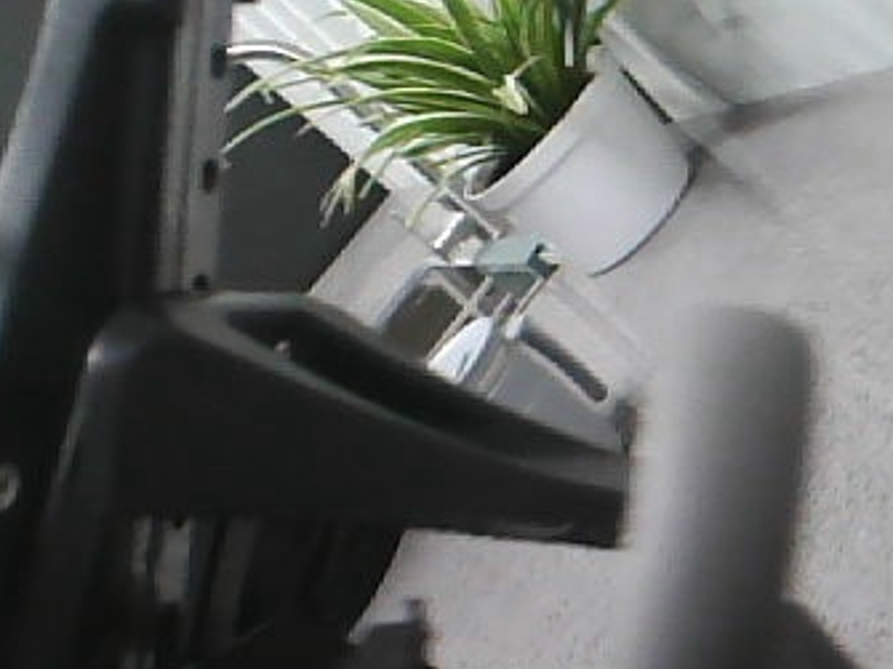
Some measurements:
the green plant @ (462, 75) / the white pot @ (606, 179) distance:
14.6 cm
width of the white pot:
14.2 cm
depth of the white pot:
109.3 cm
